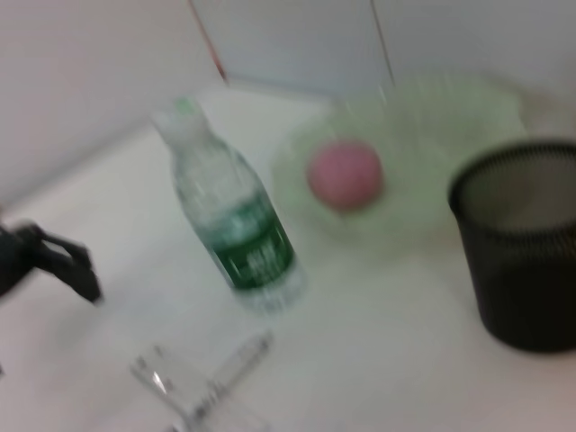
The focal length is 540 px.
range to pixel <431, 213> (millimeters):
404
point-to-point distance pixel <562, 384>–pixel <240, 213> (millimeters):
219
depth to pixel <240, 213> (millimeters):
373
